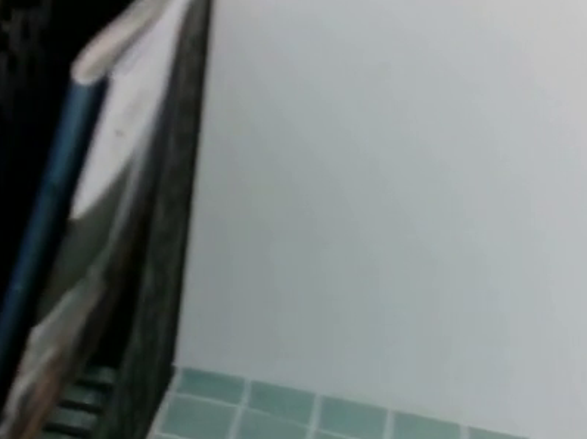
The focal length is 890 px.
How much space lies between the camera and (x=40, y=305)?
12.77 inches

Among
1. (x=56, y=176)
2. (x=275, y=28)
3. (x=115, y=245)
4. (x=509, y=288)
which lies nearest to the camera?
(x=56, y=176)

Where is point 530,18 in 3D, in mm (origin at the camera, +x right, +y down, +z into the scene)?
(116, -98, 456)

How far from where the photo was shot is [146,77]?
34.5 cm

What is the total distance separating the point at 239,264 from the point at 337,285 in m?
0.061

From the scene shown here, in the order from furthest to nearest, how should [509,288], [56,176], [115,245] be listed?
[509,288] > [115,245] > [56,176]

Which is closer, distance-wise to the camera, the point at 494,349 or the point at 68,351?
the point at 68,351

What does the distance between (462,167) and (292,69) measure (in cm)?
10.7

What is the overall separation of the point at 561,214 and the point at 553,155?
0.036m

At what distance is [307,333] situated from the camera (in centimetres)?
56.0

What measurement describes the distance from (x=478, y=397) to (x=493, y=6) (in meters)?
0.245

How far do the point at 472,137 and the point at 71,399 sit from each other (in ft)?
0.939

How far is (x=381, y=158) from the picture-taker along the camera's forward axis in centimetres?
50.0

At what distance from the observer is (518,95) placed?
474mm

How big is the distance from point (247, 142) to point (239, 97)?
0.026 meters

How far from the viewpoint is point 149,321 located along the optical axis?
18.28 inches

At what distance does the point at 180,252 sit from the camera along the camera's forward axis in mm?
518

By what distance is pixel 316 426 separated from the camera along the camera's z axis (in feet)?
1.815

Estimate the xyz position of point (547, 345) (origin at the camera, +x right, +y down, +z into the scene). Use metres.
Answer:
(0.152, 0.076, 0.544)

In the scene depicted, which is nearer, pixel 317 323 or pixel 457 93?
pixel 457 93

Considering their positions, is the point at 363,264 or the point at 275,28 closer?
the point at 275,28

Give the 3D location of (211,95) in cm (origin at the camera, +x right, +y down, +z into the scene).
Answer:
(-4.5, -6.9, 49.4)

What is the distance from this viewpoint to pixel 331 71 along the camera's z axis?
18.90 inches
